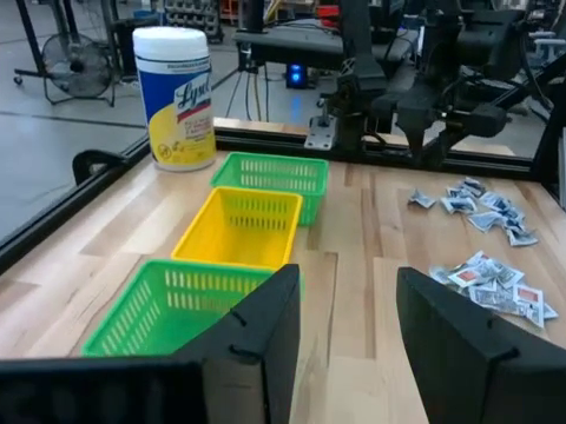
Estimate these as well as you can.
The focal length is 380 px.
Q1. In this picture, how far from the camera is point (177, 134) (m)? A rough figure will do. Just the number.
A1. 0.63

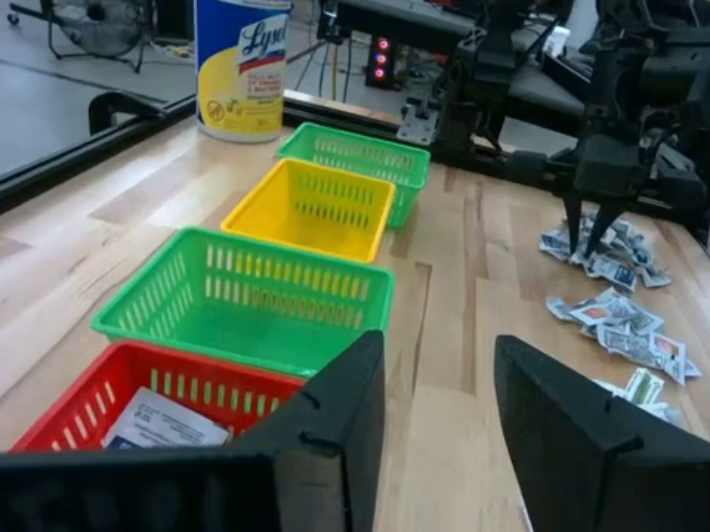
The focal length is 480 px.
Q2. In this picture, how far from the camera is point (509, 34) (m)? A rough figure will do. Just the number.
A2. 0.60

